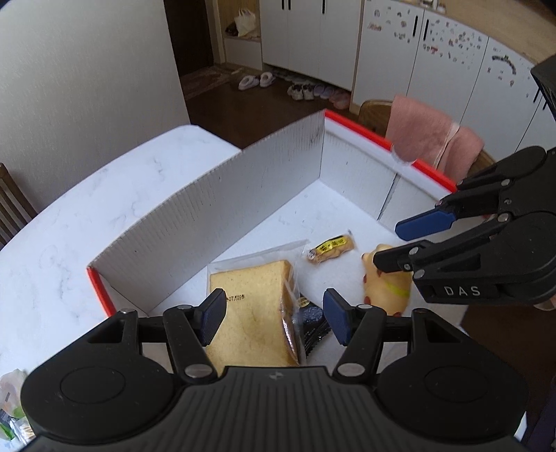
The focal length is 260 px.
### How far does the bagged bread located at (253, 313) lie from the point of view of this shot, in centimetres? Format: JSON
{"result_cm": 20.1}

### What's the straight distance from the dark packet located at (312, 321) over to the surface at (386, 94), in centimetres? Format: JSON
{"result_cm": 179.9}

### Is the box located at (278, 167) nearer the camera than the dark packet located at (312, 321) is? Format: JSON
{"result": false}

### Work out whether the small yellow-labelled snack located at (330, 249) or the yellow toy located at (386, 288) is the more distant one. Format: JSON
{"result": "small yellow-labelled snack"}

